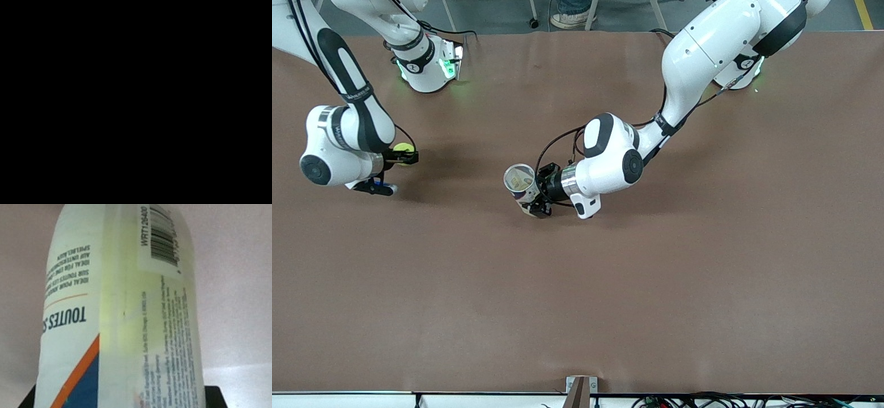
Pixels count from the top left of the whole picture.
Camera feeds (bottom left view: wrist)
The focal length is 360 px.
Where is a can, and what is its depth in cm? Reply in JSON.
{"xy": [118, 340], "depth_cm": 11.7}
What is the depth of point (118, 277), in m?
0.129
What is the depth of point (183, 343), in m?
0.128
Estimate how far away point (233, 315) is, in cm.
33.9
